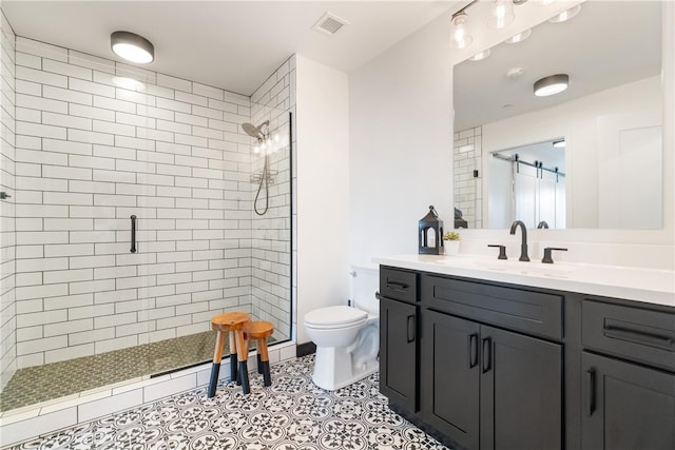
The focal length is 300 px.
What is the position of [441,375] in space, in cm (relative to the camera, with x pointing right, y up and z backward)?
(47, -69, -135)

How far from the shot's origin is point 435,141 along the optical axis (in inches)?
79.8

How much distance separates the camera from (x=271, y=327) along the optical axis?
2.08 metres

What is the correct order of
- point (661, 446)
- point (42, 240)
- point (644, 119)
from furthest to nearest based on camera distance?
point (42, 240) → point (644, 119) → point (661, 446)

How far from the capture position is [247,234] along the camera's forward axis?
10.0 ft

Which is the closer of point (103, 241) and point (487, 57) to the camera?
point (487, 57)

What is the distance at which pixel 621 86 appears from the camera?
1317 millimetres

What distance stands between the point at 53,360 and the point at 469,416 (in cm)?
282

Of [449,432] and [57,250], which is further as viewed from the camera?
[57,250]

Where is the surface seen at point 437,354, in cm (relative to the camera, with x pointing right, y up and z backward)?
(46, -60, -137)

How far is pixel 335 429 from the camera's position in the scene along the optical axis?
1.53m

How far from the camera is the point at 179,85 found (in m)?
2.79

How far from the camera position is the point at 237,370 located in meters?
2.00

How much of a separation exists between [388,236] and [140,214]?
6.96 ft

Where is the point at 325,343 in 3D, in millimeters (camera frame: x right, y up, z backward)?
(-78, -761, -1913)

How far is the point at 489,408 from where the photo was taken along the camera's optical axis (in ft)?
3.83

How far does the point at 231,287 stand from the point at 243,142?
148 centimetres

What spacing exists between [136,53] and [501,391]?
10.1 feet

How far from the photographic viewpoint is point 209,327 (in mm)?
2854

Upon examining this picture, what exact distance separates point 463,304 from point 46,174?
2903 millimetres

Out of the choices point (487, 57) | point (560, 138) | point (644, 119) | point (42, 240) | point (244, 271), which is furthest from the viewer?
point (244, 271)

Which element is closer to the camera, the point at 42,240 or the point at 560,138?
the point at 560,138

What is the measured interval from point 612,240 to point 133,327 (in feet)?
10.7
